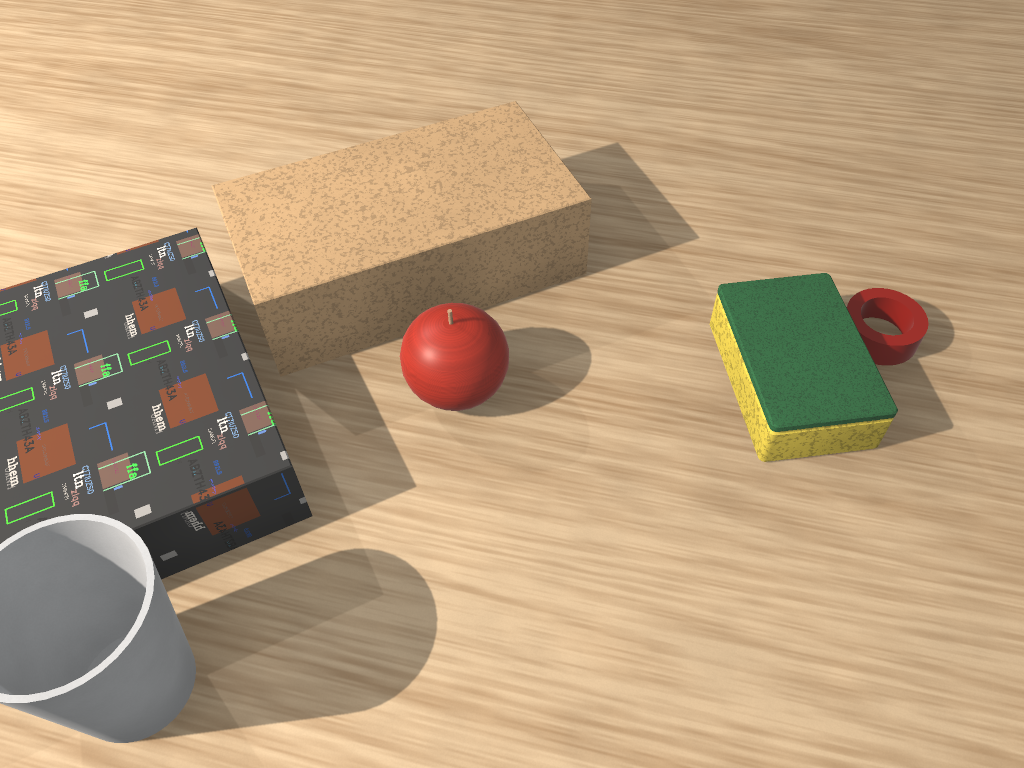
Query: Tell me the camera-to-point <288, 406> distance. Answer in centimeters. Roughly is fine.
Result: I'd say 53 centimeters.
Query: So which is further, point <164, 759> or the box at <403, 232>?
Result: The box at <403, 232>, it's more distant.
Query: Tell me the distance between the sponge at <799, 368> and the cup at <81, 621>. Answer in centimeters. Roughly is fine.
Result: That's roughly 40 centimeters.
